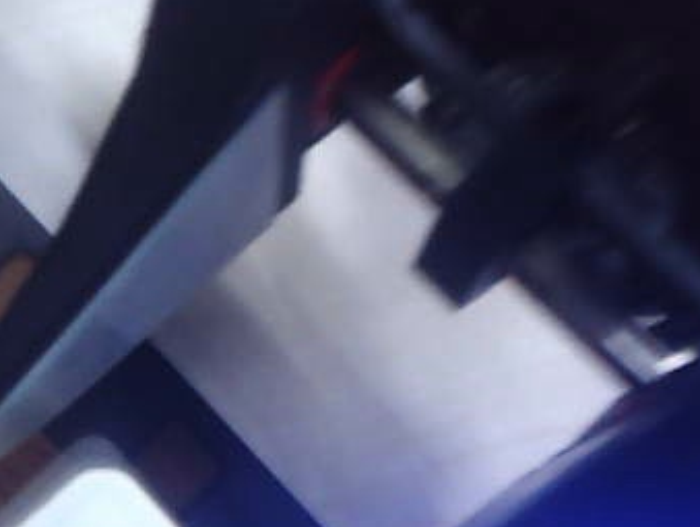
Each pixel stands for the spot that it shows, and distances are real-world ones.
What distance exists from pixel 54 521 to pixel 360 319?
12.8 centimetres

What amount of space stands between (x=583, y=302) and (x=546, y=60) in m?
0.03

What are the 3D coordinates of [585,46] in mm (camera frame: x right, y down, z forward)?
(30, -27, 121)

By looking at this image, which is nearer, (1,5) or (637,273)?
(637,273)

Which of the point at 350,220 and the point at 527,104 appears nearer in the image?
the point at 527,104

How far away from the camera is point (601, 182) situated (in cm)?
12.0

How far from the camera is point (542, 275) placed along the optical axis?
133mm

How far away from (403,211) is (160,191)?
116 millimetres

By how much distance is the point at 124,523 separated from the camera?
0.328ft

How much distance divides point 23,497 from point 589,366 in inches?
5.57

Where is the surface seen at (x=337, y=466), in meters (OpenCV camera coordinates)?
(-0.003, 0.046, 0.215)

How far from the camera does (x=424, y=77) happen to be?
0.13 meters

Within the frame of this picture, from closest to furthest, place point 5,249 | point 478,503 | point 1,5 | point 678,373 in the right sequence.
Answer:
point 678,373
point 5,249
point 1,5
point 478,503

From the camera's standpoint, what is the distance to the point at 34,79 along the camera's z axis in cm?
20.3

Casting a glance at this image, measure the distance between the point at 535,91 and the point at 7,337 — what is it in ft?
0.24

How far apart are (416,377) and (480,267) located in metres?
0.10

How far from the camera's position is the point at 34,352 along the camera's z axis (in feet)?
0.38

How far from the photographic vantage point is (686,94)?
119 millimetres

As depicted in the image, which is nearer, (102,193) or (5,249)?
(102,193)

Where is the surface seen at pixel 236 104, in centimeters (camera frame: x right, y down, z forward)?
(-1.4, -2.0, 11.7)

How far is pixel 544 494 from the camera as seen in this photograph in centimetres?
10.6

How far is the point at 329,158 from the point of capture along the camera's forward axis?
0.22 metres

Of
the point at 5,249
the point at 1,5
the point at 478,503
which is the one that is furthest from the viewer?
the point at 478,503
